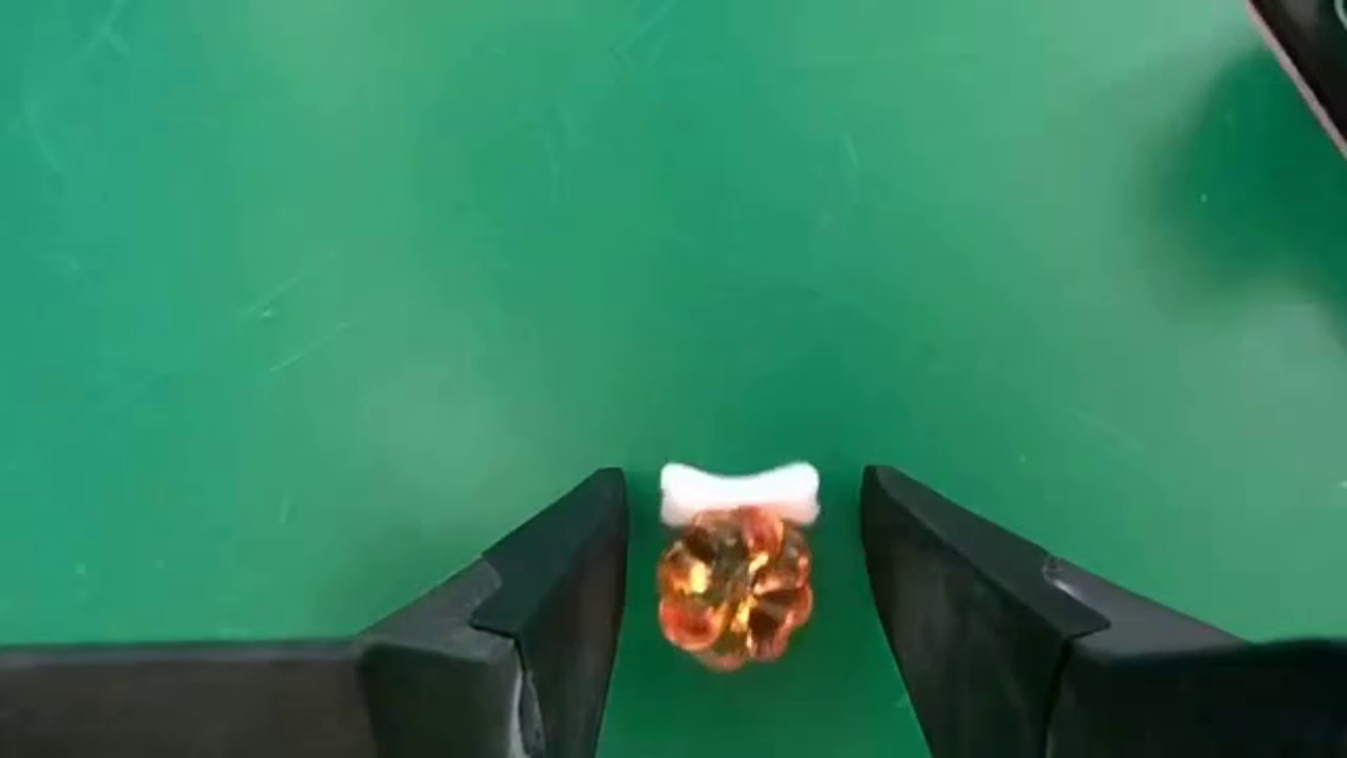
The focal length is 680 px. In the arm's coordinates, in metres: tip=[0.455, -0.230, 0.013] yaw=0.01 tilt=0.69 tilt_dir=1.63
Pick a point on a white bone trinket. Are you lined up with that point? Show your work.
White bone trinket: at (737, 489)
Going straight down, the gripper lands at: (742, 504)
Gap right in the image ~ -0.002 m
Gap up in the image ~ 0.001 m
Image right, in the arm's axes = (cos(yaw), sin(yaw)) = (cos(0.01), sin(0.01)) = (1.000, 0.010)
Image up, in the arm's axes = (-sin(yaw), cos(yaw)) = (-0.010, 1.000)
Move = gap right * image right + gap up * image up = -0.002 * (1.000, 0.010) + 0.001 * (-0.010, 1.000) = (-0.002, 0.001) m
Goal = tip + move = (0.455, -0.230) + (-0.002, 0.001) = (0.453, -0.229) m
Length of the move = sqrt((-0.002)**2 + 0.001**2) = 0.002 m
Lined up (within 0.02 m)? 0.002 < 0.02, so yes
